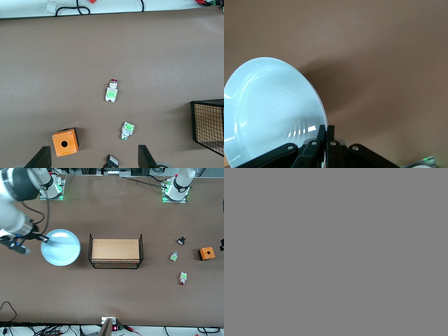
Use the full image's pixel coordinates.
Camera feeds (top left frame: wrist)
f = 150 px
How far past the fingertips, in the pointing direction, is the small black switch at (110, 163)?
35.6 cm.
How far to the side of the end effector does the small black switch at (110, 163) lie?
3.3 cm right.
